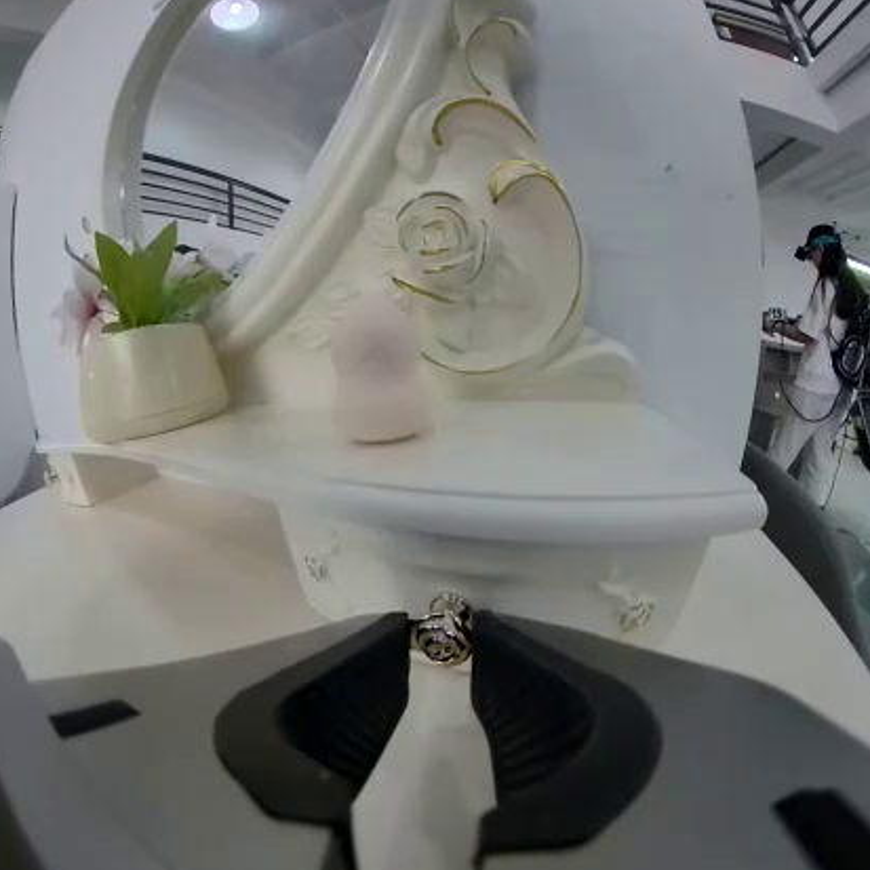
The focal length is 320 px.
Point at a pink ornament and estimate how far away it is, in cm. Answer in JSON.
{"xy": [380, 380], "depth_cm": 11.4}
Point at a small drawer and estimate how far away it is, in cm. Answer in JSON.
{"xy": [483, 552], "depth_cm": 10.3}
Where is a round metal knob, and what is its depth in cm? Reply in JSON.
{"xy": [445, 635], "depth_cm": 10.3}
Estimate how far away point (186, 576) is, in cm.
17.8
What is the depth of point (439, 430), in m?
0.135
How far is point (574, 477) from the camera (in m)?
0.084
